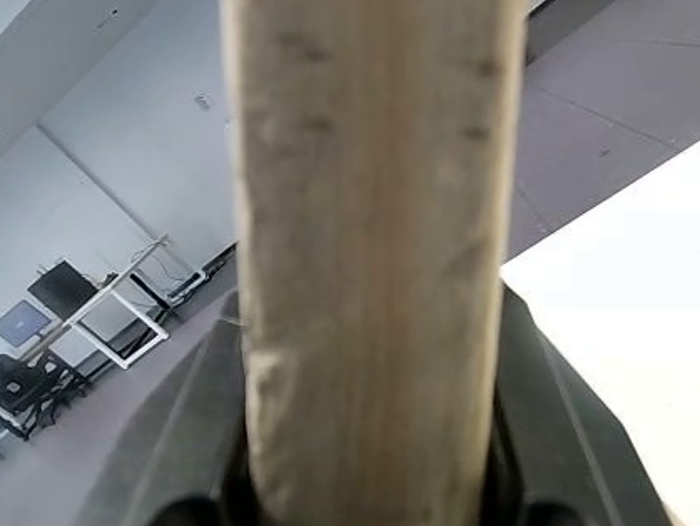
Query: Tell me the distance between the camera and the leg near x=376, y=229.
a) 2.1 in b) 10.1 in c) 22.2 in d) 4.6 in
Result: a
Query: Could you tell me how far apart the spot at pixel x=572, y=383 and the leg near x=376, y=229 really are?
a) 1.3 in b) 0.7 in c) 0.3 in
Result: a
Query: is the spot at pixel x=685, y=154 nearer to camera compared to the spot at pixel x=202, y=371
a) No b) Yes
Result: a
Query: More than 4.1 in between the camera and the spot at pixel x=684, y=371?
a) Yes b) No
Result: a
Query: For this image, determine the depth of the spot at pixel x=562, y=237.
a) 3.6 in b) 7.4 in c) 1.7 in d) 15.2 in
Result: d
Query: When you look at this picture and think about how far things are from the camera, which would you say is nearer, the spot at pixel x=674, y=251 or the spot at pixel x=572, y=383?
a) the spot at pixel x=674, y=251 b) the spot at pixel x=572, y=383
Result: b
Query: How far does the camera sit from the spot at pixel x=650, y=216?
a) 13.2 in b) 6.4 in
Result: a
